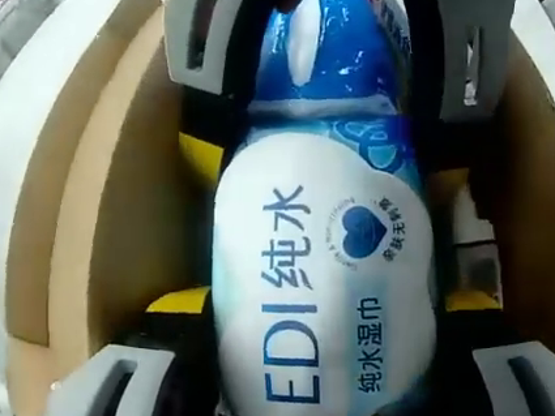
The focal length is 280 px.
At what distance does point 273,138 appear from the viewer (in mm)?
101

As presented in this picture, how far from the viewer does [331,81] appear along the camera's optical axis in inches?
4.41

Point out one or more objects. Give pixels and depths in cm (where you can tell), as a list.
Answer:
- soft blue-and-white wet wipes pack (319, 286): 8.2 cm
- open shoe box (71, 194)

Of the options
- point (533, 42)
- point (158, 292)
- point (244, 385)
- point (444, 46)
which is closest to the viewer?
point (444, 46)

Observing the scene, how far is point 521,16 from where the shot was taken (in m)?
0.171

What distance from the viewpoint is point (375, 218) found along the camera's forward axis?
3.34 inches

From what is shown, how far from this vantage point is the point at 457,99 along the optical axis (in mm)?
66

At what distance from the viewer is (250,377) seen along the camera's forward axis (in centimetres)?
7.9

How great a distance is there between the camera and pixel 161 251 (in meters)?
0.111

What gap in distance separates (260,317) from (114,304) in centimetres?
5.3

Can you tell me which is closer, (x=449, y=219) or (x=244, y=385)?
(x=244, y=385)

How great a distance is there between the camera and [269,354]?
0.079 metres

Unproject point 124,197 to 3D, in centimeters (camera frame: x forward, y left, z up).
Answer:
(9.3, 5.8, 0.2)

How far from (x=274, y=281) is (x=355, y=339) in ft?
0.103

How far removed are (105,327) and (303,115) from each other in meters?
0.113

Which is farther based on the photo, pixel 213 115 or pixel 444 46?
pixel 213 115

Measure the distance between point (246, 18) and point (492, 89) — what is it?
79 millimetres

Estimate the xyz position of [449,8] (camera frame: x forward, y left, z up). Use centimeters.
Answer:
(4.5, -4.2, 4.9)
